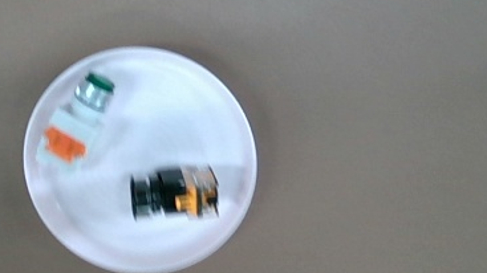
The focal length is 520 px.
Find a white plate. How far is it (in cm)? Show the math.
Pixel: (171, 115)
Endpoints: (24, 161), (255, 161)
Span in pixels = 255 − 24 = 231 px
True span ≈ 18.3 cm
Distance = focal length × true span ÷ span in pixels = 520 × 18.3 ÷ 231 = 41.2 cm
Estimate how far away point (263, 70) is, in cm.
40.5
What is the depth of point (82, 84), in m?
0.387
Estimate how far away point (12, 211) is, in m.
0.436
